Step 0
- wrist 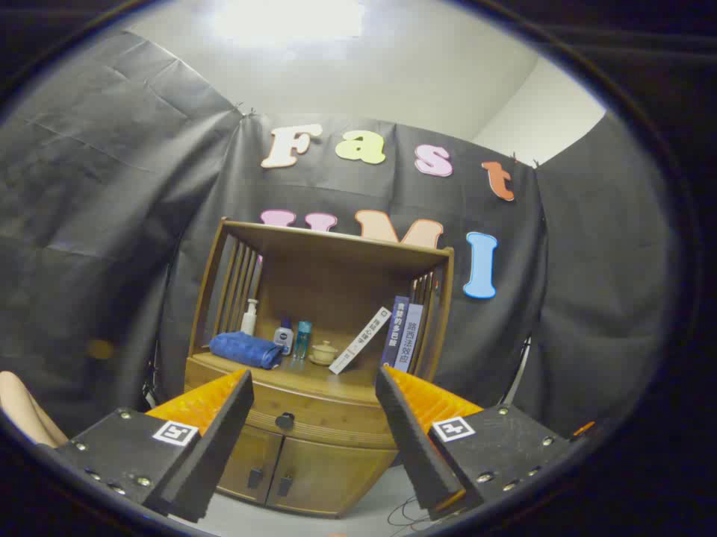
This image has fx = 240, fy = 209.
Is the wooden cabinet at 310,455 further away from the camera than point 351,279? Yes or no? no
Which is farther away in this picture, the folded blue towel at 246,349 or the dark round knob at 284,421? The folded blue towel is further.
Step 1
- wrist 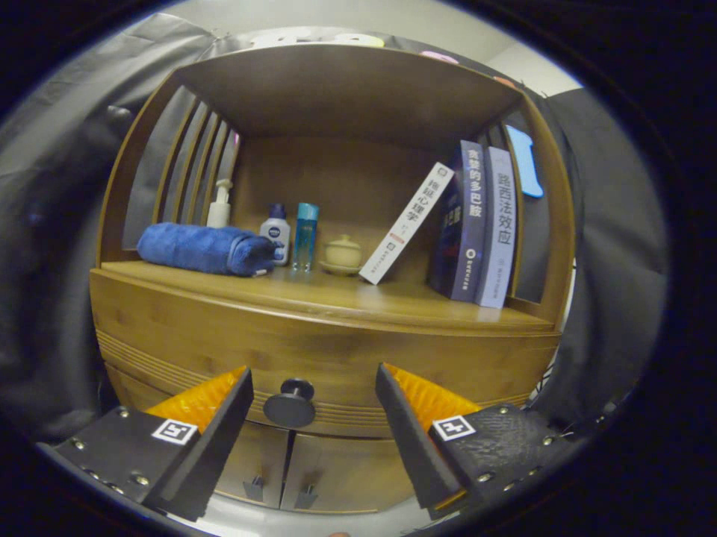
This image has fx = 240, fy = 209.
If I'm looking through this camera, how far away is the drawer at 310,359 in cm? It's about 17.7 centimetres away.
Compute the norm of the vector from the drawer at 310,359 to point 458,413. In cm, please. The distance is about 12.6 centimetres.
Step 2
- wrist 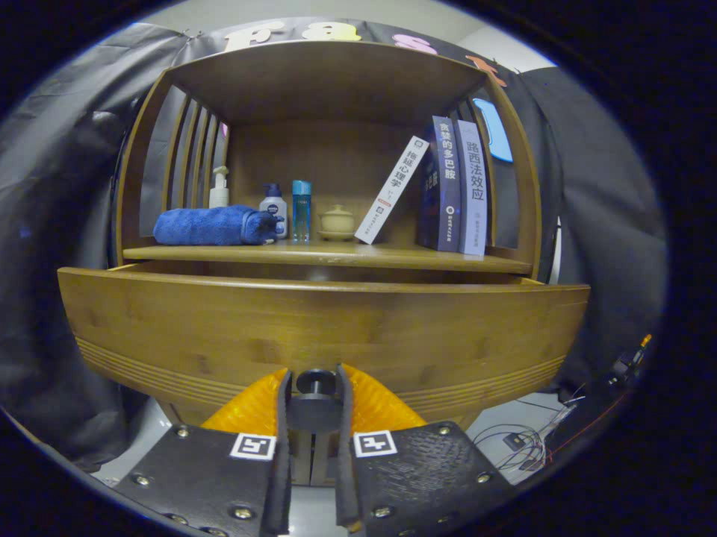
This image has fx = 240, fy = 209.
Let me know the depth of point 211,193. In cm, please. Maybe 43.8 centimetres.
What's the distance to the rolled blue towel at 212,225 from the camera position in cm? Close to 27.3 centimetres.
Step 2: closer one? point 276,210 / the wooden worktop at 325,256 The wooden worktop at 325,256 is the nearer one.
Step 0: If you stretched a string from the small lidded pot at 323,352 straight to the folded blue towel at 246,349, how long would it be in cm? Approximately 24.6 centimetres.
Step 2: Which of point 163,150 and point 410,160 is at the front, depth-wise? Going with point 410,160.
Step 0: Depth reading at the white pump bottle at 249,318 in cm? The depth is 71.0 centimetres.
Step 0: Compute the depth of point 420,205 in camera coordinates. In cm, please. Roughly 98.9 centimetres from the viewpoint.
